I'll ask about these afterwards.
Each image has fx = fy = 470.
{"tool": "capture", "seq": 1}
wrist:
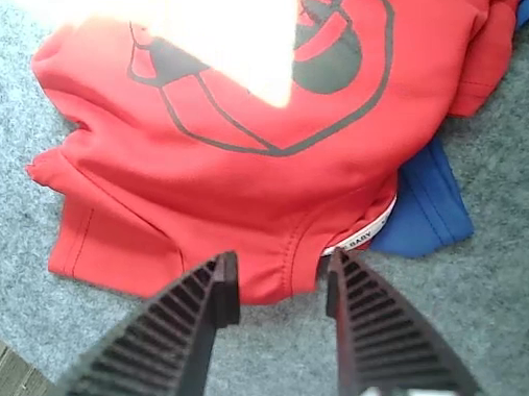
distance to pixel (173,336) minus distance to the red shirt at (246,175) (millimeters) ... -118
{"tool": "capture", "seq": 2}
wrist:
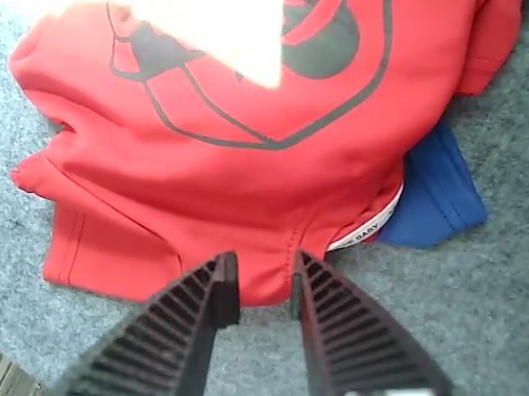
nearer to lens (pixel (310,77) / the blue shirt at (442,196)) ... pixel (310,77)
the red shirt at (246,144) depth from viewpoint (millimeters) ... 200
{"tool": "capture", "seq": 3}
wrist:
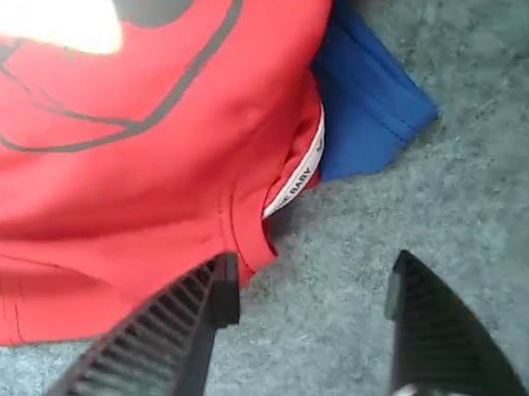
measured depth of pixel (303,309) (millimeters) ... 226
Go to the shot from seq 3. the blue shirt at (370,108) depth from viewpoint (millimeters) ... 192
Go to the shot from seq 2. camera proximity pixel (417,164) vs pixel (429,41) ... pixel (429,41)
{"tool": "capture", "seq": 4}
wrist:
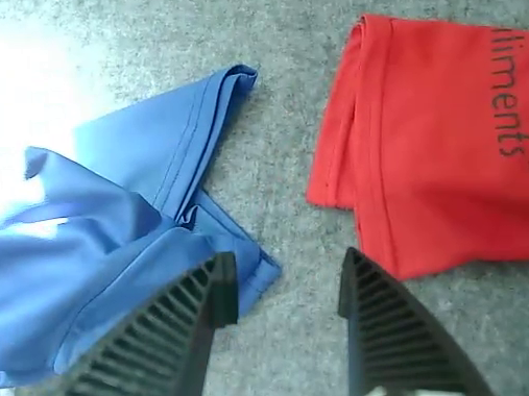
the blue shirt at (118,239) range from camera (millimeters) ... 260
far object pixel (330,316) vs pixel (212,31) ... pixel (212,31)
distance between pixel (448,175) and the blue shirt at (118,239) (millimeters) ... 183
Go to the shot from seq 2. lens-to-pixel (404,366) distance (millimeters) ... 88
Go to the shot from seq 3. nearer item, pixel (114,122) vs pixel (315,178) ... pixel (114,122)
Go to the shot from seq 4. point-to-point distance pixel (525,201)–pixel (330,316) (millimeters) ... 121
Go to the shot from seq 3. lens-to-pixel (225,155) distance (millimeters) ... 165
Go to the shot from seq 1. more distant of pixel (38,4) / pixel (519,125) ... pixel (38,4)
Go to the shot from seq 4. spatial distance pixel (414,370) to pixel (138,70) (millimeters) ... 295
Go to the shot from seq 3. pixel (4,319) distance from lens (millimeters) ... 249
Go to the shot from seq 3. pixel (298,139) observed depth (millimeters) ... 179
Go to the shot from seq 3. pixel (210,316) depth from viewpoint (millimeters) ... 117
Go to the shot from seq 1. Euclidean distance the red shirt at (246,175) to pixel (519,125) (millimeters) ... 151
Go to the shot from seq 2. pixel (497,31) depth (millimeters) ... 211
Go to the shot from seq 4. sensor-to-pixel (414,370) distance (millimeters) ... 86
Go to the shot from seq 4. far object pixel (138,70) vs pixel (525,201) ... pixel (138,70)
